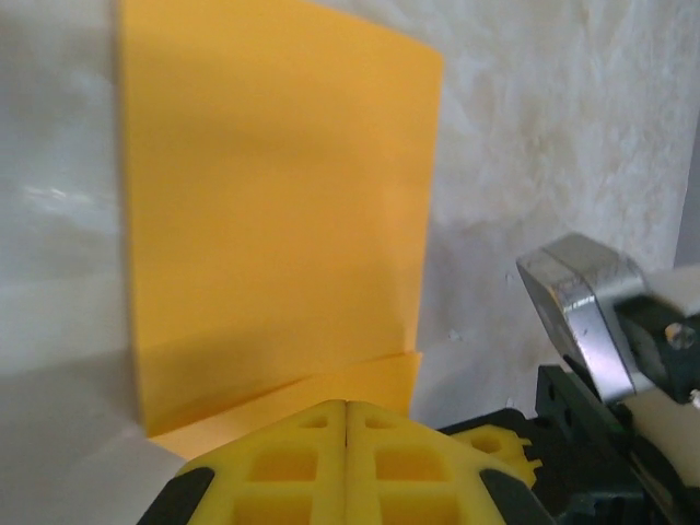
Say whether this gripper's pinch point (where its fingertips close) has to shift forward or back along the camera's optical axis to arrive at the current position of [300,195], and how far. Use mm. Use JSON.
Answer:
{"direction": "forward", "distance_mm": 25}

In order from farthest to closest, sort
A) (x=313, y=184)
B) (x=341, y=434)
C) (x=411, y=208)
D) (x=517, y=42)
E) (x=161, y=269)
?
(x=517, y=42) → (x=411, y=208) → (x=313, y=184) → (x=161, y=269) → (x=341, y=434)

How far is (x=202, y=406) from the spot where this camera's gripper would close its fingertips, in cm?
3.8

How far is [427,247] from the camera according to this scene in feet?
0.537

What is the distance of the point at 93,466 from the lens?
9.2 centimetres

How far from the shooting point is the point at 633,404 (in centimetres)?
13.6

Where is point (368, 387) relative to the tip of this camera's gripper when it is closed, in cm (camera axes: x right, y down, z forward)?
(0.8, 0.8, 5.5)

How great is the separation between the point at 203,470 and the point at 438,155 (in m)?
0.132

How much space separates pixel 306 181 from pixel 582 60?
0.693 ft

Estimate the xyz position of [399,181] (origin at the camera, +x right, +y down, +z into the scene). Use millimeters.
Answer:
(19, -29, 147)

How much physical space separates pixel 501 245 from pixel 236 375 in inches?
5.65

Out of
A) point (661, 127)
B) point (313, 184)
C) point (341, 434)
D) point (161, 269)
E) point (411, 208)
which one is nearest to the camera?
point (341, 434)

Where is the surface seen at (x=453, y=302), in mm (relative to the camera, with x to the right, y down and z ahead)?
(47, 15, 182)

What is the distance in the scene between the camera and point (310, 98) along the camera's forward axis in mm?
116

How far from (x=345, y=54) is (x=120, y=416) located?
0.360 feet

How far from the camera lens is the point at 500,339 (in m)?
0.218

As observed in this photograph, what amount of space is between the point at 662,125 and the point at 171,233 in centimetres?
45.3

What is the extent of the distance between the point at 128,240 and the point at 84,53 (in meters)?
0.036

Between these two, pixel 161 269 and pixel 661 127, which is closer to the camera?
pixel 161 269

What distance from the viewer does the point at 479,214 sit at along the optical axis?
18.7 centimetres

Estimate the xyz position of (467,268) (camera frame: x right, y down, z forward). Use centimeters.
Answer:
(5.4, 0.1, 18.6)

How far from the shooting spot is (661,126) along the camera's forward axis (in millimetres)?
385

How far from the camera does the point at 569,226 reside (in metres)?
0.261

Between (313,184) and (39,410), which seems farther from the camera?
(313,184)

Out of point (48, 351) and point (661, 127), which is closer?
point (48, 351)

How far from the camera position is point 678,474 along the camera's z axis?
0.124 metres

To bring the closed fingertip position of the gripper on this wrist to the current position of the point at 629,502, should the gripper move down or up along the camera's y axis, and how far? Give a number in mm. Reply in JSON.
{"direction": "down", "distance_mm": 33}
